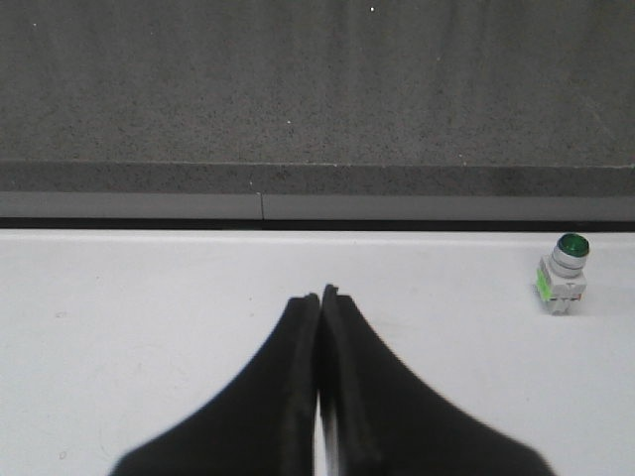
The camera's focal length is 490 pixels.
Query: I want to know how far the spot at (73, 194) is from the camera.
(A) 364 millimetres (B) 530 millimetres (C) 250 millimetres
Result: B
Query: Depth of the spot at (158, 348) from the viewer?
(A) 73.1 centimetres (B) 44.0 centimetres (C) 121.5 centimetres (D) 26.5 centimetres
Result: B
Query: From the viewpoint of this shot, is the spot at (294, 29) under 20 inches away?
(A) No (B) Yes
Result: A
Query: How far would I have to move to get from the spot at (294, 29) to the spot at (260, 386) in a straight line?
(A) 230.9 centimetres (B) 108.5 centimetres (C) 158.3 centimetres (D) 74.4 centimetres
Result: D
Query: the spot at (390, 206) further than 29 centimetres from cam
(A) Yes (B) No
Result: A
